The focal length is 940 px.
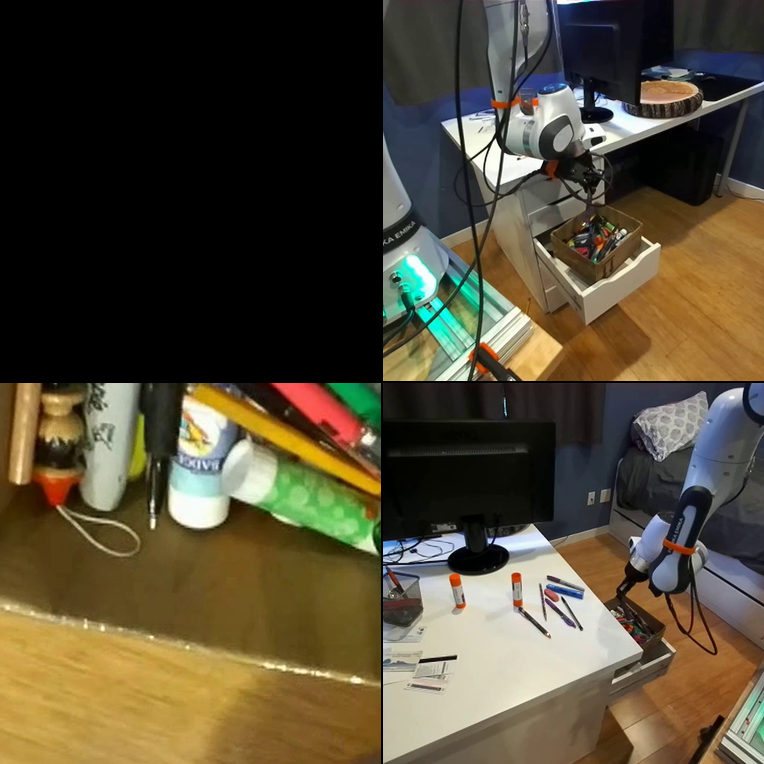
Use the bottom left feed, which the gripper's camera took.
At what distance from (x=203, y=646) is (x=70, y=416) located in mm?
87

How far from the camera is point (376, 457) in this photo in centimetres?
30.6

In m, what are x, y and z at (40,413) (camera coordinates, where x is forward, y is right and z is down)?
(0.321, -0.048, -0.052)

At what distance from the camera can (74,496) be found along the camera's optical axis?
353mm

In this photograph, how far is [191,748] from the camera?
1126 mm

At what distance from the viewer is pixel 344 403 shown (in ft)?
1.00

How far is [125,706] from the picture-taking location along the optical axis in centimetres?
110.5

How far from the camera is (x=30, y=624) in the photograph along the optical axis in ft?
3.48

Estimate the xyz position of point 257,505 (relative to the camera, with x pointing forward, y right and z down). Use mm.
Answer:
(329, 24, -24)

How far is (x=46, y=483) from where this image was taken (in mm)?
328

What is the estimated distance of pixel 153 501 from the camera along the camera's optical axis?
35.0cm

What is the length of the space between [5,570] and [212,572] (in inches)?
2.75

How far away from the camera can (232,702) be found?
3.533 feet

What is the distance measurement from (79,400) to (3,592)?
0.220 feet

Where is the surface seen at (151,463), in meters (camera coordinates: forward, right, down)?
(0.341, -0.013, -0.039)
